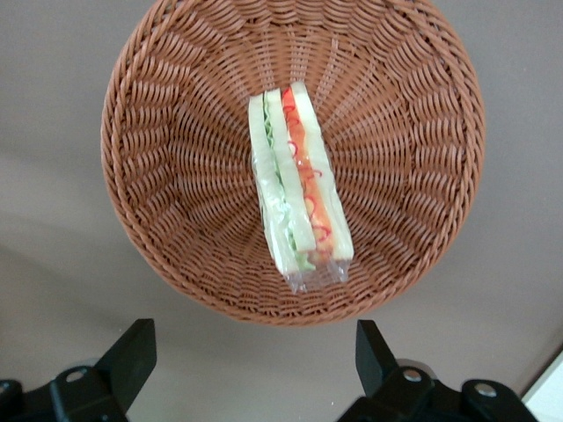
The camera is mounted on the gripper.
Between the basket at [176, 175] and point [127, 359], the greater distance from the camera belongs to the basket at [176, 175].
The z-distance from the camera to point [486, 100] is 287 millimeters.
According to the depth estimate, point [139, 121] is 270 millimeters from the camera.
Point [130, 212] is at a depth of 279 millimeters.
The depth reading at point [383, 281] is 306 millimeters.
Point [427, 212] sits 292 millimeters from the camera.
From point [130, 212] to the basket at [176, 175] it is 57 millimeters.
